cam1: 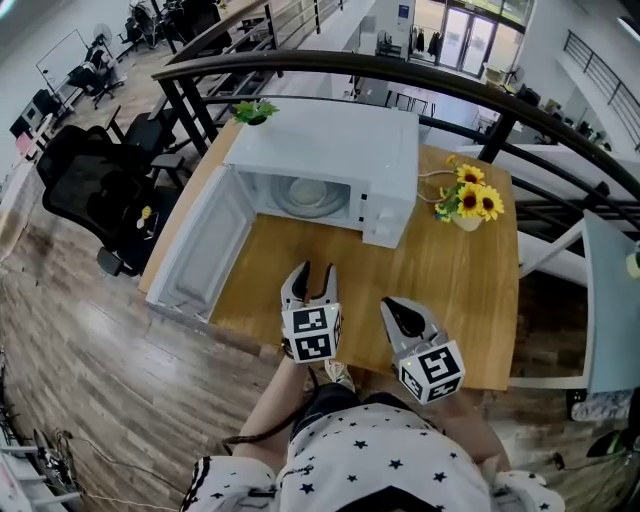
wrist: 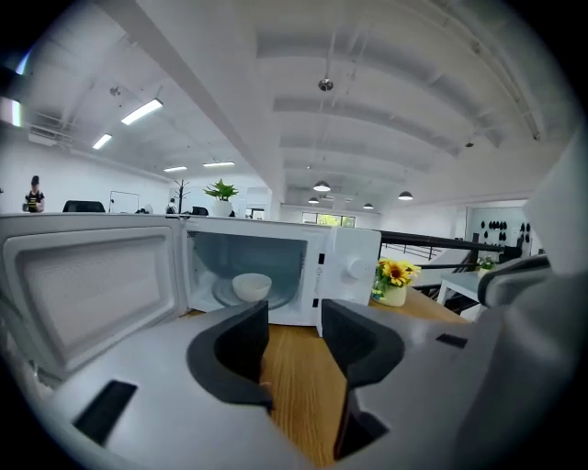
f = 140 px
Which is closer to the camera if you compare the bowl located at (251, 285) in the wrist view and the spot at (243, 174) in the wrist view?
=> the bowl located at (251, 285) in the wrist view
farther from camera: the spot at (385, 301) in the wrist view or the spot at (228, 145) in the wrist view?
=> the spot at (228, 145) in the wrist view
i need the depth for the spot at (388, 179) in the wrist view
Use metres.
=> roughly 5.14 m
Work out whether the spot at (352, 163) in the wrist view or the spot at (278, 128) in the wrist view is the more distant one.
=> the spot at (352, 163) in the wrist view
